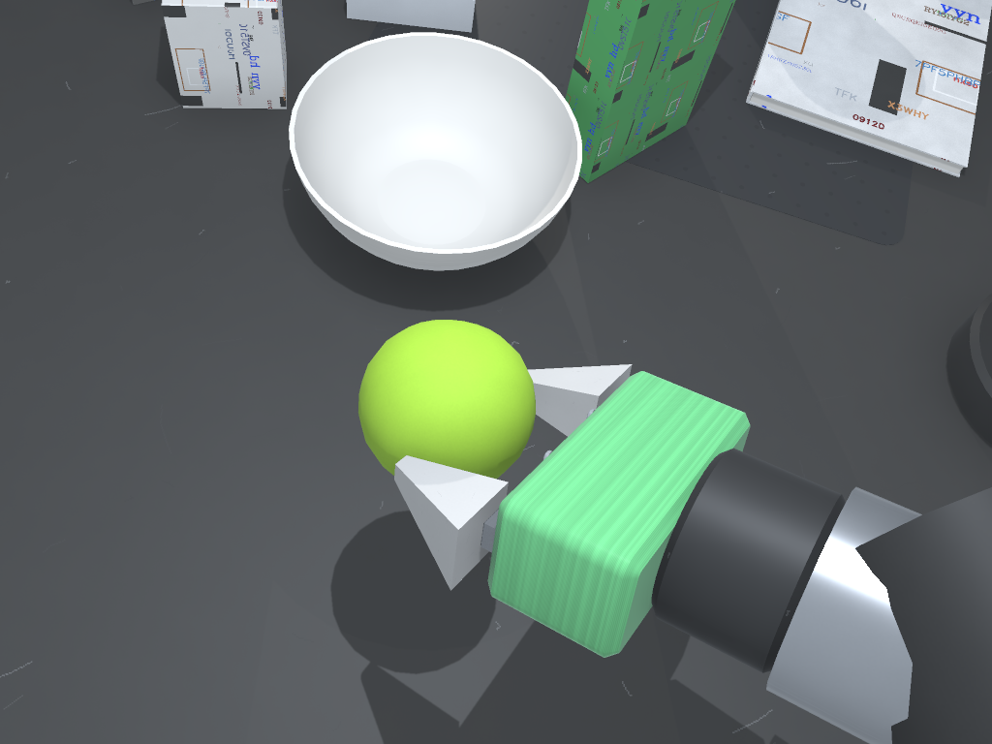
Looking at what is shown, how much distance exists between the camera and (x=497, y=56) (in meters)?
0.640

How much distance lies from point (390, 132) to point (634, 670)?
377mm

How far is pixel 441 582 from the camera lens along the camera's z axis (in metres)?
0.526

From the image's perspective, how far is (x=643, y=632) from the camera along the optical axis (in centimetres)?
52.6

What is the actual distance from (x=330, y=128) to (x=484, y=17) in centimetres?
18.9

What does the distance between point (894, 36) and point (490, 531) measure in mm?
626

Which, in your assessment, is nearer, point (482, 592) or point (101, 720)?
point (101, 720)

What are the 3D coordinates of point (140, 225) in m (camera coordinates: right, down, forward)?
(-0.222, -0.092, 0.616)

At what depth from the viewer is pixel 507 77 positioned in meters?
0.647

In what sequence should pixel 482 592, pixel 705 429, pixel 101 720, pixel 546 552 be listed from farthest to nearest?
1. pixel 482 592
2. pixel 101 720
3. pixel 705 429
4. pixel 546 552

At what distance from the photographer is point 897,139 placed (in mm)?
718

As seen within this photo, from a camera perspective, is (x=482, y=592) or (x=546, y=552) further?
(x=482, y=592)

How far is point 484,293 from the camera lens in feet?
2.040

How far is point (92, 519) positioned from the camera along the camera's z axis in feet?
1.707

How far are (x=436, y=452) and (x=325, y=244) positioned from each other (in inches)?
11.76

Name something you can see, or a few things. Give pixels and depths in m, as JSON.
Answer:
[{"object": "box", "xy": [228, 52], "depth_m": 0.630}]

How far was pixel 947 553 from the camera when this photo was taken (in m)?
0.285

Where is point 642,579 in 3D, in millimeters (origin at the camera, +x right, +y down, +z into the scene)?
(47, 66, 313)
